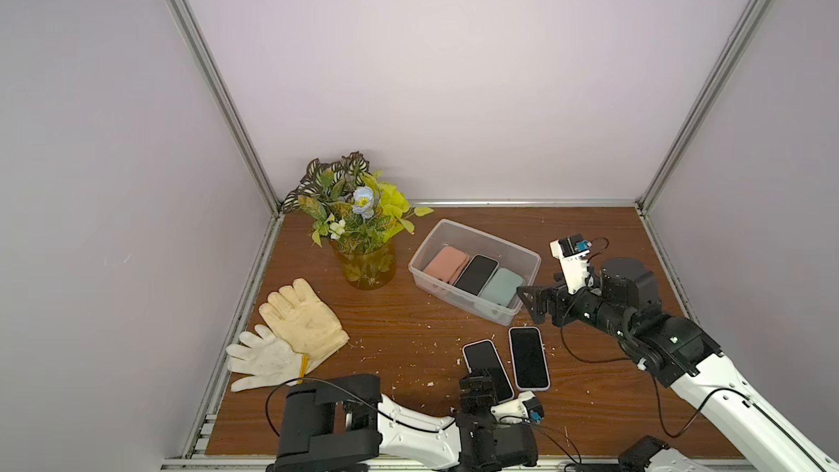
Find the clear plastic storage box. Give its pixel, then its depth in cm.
(483, 275), 104.8 cm
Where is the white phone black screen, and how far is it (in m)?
(527, 346), 0.918 m
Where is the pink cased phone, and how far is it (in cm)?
(448, 265), 106.6 cm
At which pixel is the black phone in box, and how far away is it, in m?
(474, 278), 1.046 m
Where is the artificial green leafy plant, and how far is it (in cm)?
(354, 209), 87.1 cm
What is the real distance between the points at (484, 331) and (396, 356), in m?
0.220
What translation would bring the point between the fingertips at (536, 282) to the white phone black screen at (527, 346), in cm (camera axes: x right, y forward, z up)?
2.6, 18.8, -17.2
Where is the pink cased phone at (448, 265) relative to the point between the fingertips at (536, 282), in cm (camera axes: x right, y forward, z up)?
-15.7, 33.6, 0.8
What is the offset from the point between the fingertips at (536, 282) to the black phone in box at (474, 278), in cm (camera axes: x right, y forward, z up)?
-8.6, 31.7, -2.5
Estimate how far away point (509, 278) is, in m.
1.047
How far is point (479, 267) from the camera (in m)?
1.068
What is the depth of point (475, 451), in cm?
63.3
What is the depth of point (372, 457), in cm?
43.4
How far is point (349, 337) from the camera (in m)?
0.947
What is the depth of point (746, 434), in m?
0.434
